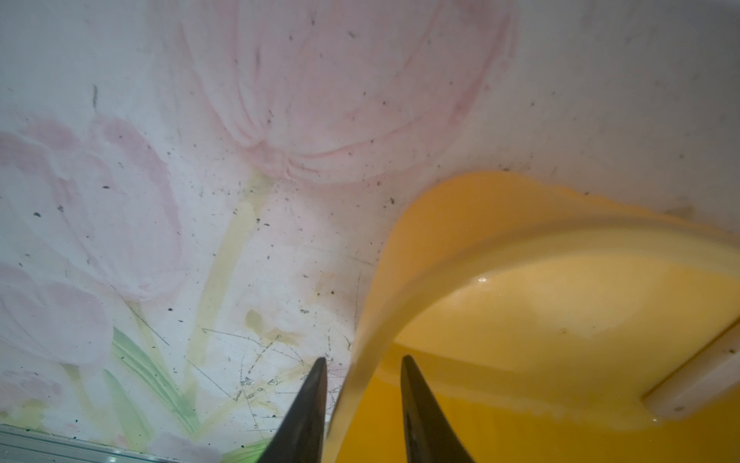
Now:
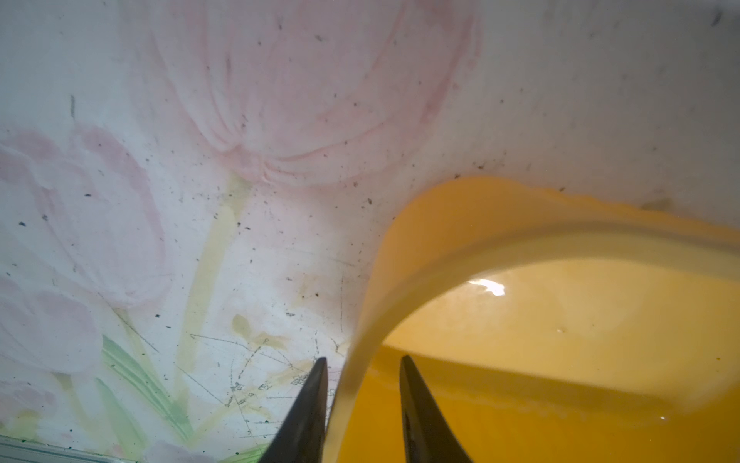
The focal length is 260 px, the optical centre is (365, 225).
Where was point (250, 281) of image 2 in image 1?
[266, 277]
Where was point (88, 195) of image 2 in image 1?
[106, 187]
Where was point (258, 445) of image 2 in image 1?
[264, 439]
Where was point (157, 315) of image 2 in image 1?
[170, 309]
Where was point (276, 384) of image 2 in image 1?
[285, 380]
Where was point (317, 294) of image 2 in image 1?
[332, 292]
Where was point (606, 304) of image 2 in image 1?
[621, 308]
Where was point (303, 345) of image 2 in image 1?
[315, 342]
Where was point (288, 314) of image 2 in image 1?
[302, 311]
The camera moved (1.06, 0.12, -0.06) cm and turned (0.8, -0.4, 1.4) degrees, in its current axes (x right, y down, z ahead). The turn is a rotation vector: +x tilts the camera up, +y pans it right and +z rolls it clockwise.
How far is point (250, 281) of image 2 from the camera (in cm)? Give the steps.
Same point in image 1: (266, 277)
Lens distortion: small
Corrected for the turn = (266, 277) rotated by (-0.8, 0.4, -1.4) degrees = (269, 283)
Parallax in x = 269 - 250 = 19 px
Pixels from centre = 269 - 365 = -96 px
Depth = (focal length × move right - pixels from centre × move ahead) / parallax = (260 × 1.06 - (-96) × (-0.06)) / 19 = (275.6 - 5.76) / 19 = 269.84 / 19 = 14.2 cm
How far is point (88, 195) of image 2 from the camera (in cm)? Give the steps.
Same point in image 1: (106, 187)
Lens distortion: small
Corrected for the turn = (106, 187) rotated by (-0.8, 0.4, -1.4) degrees = (109, 197)
Parallax in x = 109 - 88 = 21 px
Pixels from centre = 109 - 365 = -256 px
Depth = (focal length × move right - pixels from centre × move ahead) / parallax = (260 × 1.06 - (-256) × (-0.06)) / 21 = (275.6 - 15.36) / 21 = 260.24 / 21 = 12.4 cm
